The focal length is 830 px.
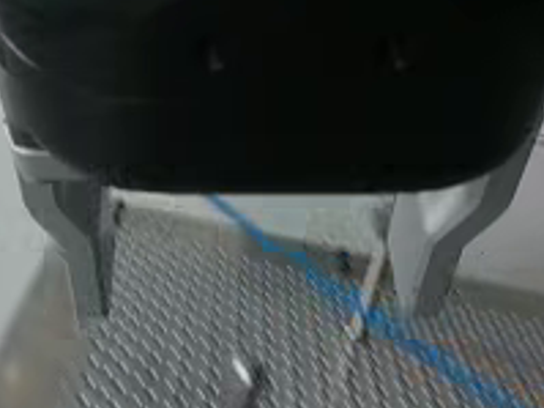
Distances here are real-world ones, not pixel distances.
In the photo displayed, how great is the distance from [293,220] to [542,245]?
37.6 cm

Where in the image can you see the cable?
(485, 381)

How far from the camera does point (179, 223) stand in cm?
76.1

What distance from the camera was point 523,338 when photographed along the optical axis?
0.721m

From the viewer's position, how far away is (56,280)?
24.12 inches

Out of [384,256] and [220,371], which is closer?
[220,371]

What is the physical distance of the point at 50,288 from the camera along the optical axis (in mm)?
599

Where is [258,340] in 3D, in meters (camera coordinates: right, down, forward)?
(-0.010, 0.101, 0.608)

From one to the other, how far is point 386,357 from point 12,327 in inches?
10.93

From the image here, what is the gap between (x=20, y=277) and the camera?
1.303 m

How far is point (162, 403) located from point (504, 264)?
90.5 centimetres

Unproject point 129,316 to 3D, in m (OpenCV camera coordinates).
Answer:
(-0.103, 0.081, 0.594)

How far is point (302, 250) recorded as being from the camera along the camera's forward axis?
2.531 ft

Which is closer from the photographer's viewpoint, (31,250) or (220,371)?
(220,371)

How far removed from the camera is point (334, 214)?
126.8 centimetres

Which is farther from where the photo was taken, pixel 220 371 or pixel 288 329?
pixel 288 329

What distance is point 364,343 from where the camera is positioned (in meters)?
0.643

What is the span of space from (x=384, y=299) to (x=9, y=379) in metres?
0.343
